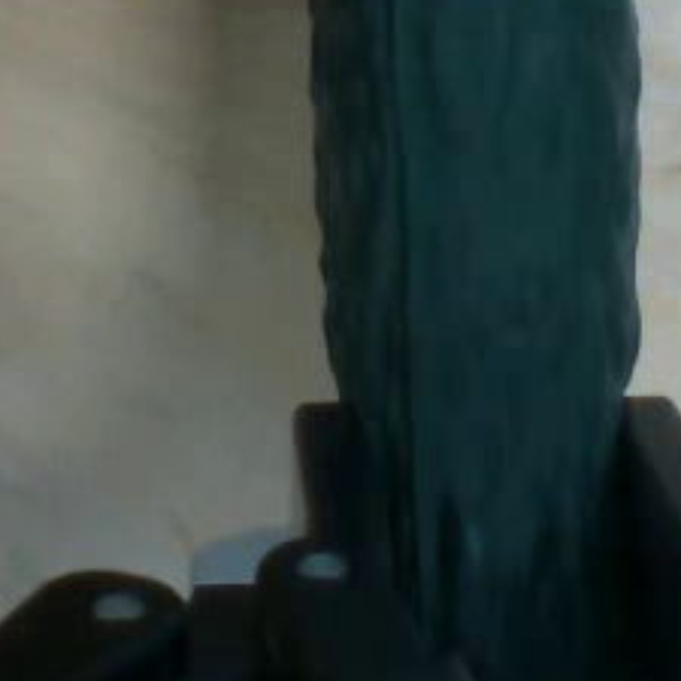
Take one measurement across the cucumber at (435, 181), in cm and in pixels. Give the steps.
Real size ≈ 3.3 cm
Endpoints: (317, 186), (640, 174)
Size in pixels = √((640 - 317)² + (186 - 174)²) = 323 px
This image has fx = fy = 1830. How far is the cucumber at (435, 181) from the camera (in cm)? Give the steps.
Depth = focal length × real size / size in pixels = 1830 × 3.3 / 323 = 18.7 cm
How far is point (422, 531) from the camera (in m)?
0.177
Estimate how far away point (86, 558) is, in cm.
25.3
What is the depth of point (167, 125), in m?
0.265
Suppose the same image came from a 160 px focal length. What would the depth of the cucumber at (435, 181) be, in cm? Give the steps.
Depth = focal length × real size / size in pixels = 160 × 3.3 / 323 = 1.6 cm
